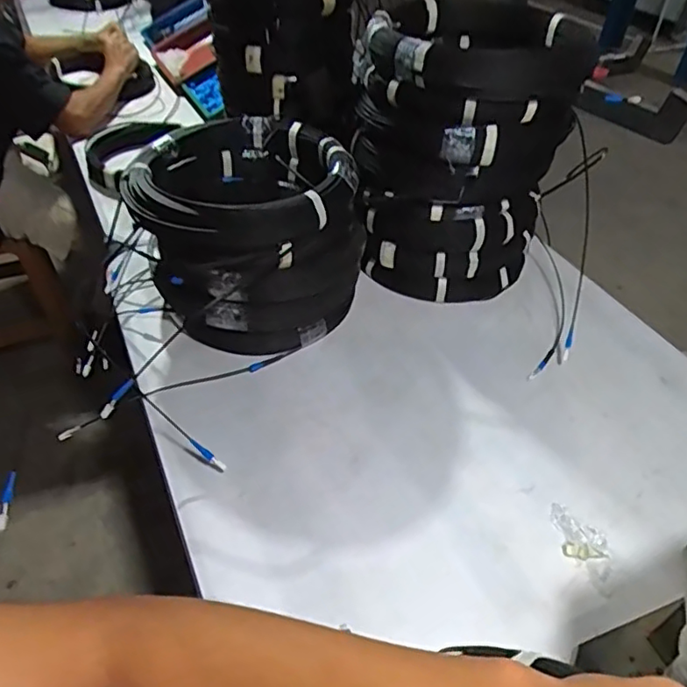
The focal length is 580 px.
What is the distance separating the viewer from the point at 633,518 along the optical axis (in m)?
0.671

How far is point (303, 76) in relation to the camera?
1.063 m

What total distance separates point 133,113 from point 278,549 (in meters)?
1.216

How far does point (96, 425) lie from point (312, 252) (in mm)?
1144

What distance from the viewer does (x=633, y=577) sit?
2.016ft

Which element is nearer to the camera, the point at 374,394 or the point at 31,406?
the point at 374,394

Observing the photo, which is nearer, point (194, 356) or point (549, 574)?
point (549, 574)

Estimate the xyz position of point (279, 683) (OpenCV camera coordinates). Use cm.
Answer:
(-3.1, 16.4, 28.0)

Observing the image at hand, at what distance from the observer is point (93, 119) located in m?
1.298

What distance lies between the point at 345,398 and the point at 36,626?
50.1cm

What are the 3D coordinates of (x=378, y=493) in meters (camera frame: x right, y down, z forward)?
(0.040, 0.174, 0.676)

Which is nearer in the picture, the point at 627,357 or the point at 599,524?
the point at 599,524

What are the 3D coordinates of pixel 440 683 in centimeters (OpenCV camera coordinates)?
(4.3, 15.0, 25.8)

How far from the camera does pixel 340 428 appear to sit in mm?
734

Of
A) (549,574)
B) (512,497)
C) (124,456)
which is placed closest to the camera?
(549,574)

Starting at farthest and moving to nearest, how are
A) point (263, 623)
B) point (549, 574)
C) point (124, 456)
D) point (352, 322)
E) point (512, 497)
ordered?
point (124, 456), point (352, 322), point (512, 497), point (549, 574), point (263, 623)

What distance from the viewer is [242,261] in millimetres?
717

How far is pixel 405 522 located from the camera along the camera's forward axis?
65.2cm

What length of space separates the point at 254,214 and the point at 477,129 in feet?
0.986

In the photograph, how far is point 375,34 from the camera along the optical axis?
76.4 centimetres

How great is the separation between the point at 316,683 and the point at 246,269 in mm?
532

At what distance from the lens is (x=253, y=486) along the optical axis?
2.188 feet

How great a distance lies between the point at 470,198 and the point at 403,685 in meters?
0.669
